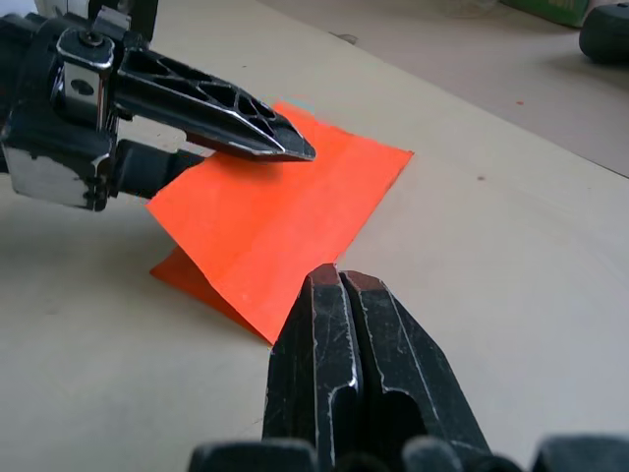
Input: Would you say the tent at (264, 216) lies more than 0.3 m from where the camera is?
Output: No.
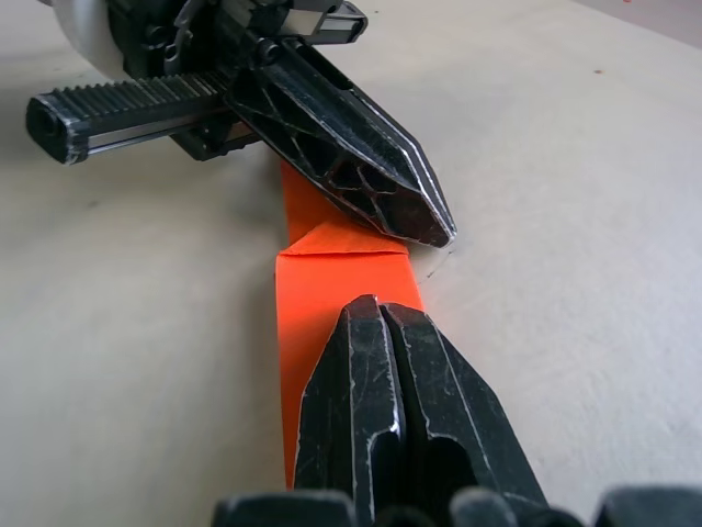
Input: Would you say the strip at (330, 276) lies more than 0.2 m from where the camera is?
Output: No.
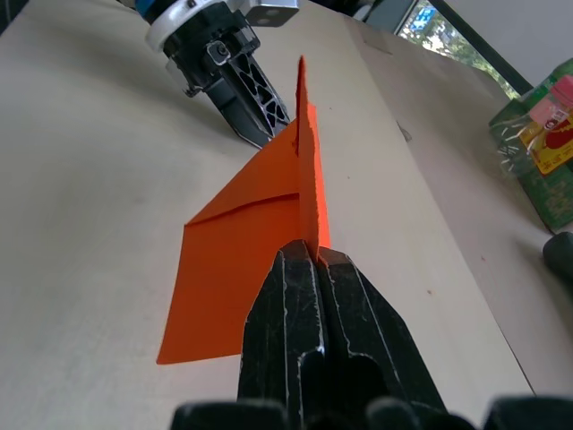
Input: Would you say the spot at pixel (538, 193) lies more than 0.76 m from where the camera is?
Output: No.
